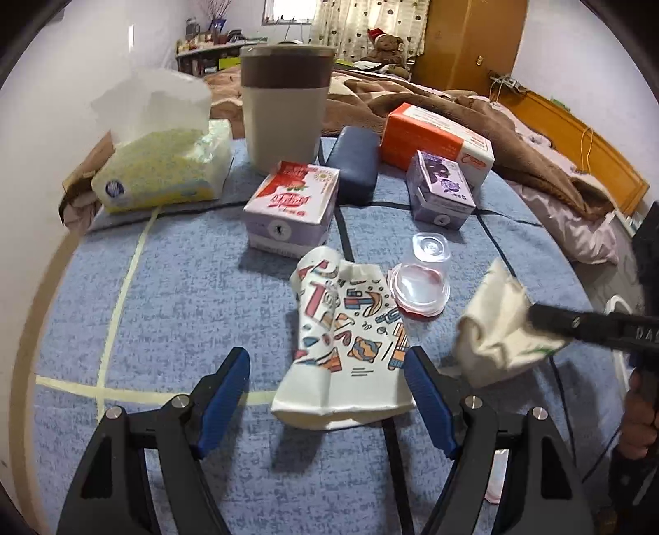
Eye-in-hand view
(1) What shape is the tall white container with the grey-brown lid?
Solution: Roughly cylindrical
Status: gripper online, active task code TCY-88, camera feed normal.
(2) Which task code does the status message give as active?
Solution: TCY-88
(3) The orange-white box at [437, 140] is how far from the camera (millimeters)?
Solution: roughly 217 millimetres
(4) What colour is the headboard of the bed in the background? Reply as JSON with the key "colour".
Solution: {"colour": "orange-brown"}
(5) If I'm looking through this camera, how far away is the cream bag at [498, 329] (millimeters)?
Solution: roughly 112 millimetres
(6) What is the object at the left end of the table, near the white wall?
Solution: It is a soft plastic pack of tissues with a sheet sticking out of the top.
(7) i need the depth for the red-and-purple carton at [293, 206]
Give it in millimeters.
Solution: roughly 151 millimetres
